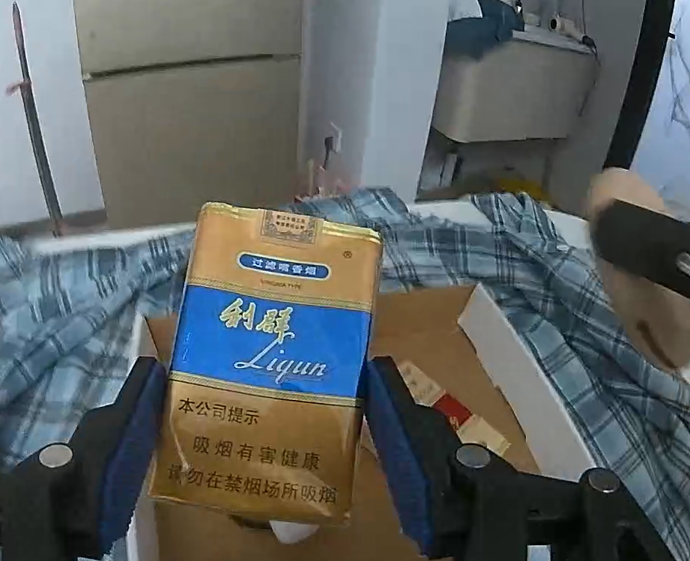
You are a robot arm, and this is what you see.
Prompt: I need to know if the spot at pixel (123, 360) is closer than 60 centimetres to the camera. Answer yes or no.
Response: yes

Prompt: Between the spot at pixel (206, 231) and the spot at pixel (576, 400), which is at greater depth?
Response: the spot at pixel (576, 400)

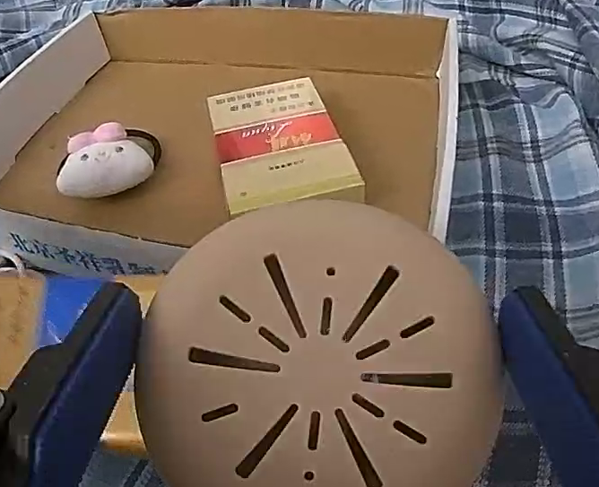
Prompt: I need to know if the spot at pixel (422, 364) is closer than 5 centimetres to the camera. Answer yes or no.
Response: no

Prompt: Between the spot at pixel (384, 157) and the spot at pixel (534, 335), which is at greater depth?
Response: the spot at pixel (384, 157)

